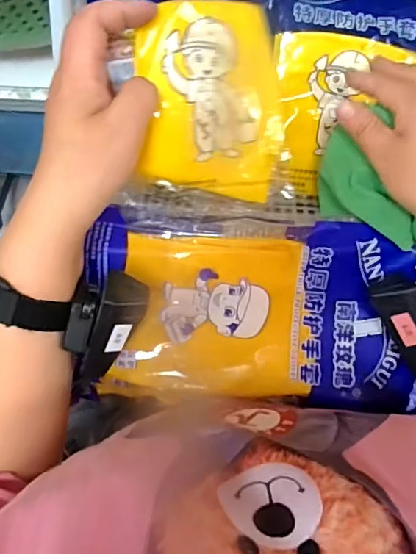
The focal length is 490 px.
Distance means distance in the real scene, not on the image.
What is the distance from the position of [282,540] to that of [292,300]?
0.600 ft

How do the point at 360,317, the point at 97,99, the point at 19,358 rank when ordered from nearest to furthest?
the point at 97,99, the point at 19,358, the point at 360,317

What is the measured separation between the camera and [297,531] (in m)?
0.220

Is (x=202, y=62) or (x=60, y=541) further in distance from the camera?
(x=202, y=62)

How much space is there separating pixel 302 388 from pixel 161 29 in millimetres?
272

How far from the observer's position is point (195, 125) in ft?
1.052

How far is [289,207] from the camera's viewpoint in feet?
1.241

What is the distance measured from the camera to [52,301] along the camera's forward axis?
0.959ft

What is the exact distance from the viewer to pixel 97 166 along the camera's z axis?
0.273 m

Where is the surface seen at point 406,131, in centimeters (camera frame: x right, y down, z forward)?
(13.1, -9.7, 31.6)

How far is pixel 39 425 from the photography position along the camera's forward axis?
31.4 cm

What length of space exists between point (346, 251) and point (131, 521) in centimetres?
23.8

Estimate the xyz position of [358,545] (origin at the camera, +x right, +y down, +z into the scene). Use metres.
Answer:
(0.060, 0.107, 0.208)

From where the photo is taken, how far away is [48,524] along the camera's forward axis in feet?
0.694

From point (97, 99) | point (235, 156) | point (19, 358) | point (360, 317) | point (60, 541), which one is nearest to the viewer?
point (60, 541)

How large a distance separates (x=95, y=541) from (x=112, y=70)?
25.0cm

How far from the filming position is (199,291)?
0.368m

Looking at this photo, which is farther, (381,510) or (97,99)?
(97,99)

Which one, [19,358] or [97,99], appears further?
[19,358]

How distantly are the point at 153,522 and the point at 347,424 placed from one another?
0.122 m

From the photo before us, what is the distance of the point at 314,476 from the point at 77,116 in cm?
21.9

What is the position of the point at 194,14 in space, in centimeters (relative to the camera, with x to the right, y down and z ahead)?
(-0.9, -16.9, 29.7)

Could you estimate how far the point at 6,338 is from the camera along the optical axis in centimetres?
28.9
